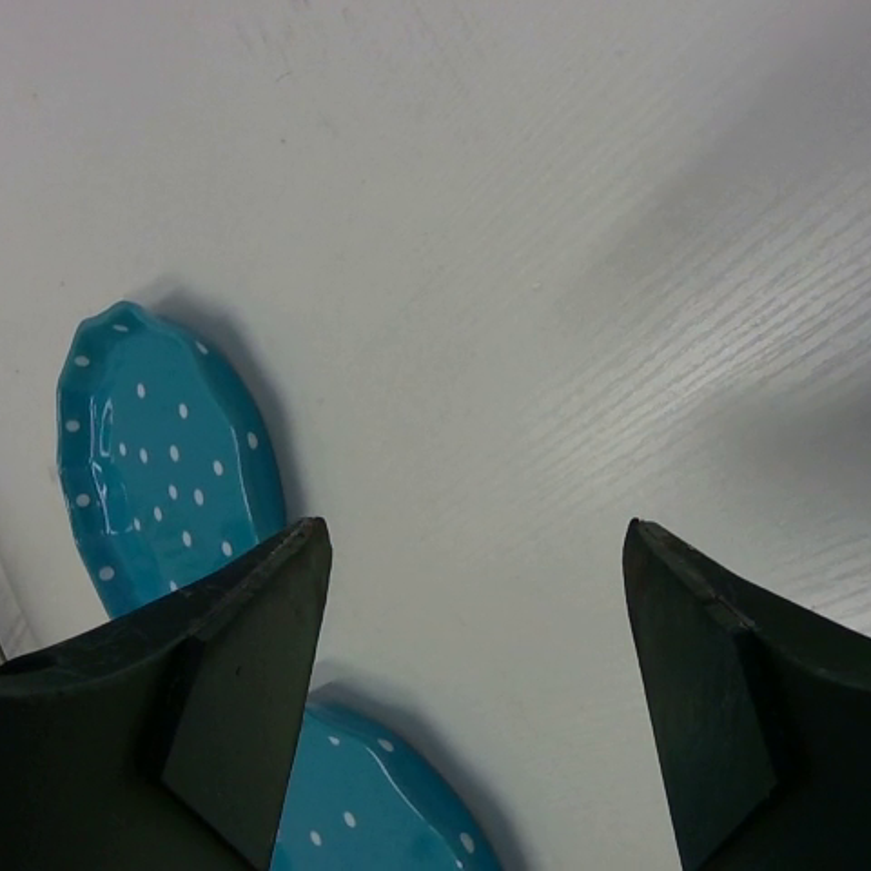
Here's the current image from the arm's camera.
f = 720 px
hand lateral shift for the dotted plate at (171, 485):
15.9 cm to the left.
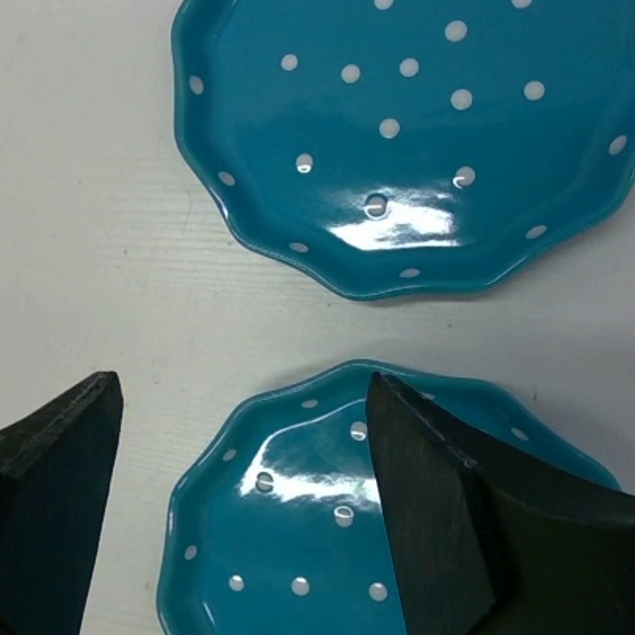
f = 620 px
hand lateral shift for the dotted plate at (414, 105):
7.0 cm to the right.
